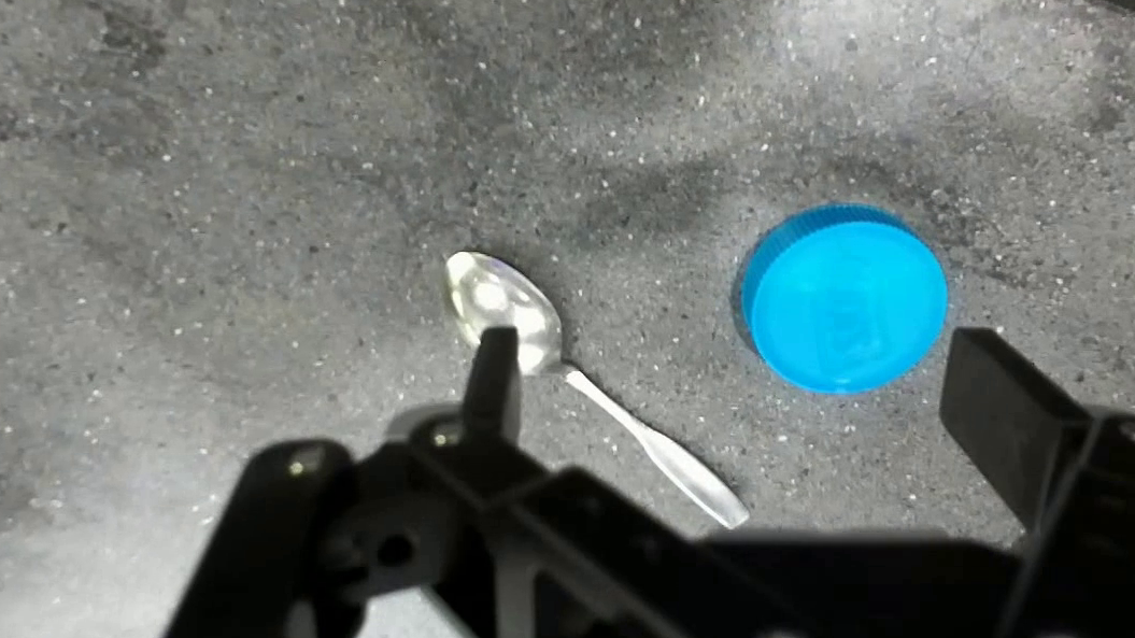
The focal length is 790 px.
Operator: Looking at the picture, what's the actual width of the blue lid @ 846,291? A rough figure will do.
Robot: ~7 cm
Operator: So how far is the blue lid @ 846,291 from the spoon @ 496,299? A rough figure will do.
Robot: ~13 cm
Operator: What's the distance to the spoon @ 496,299 from the camera position? A rough figure will do.
Robot: ~30 cm
Operator: How much distance separates the camera from the blue lid @ 846,291? A rough figure will do.
Robot: ~29 cm
